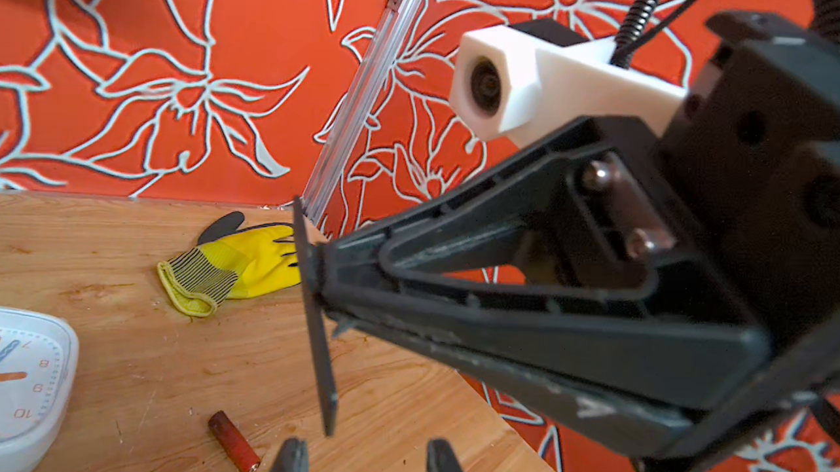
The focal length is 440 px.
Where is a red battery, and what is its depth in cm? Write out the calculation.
Location: (224, 431)
Edge pixels: (213, 415), (254, 471)
Apparent size = sqrt((254 - 213)**2 + (471 - 415)**2) = 69 px
Physical size ~ 4.8 cm
Distance from the camera = focal length * physical size / apparent size = 440 * 4.8 / 69 = 30.6 cm
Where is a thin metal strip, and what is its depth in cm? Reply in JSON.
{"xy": [351, 114], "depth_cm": 76.5}
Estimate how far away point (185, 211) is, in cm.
57.9
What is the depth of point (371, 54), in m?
0.739
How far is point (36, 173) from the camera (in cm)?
48.9
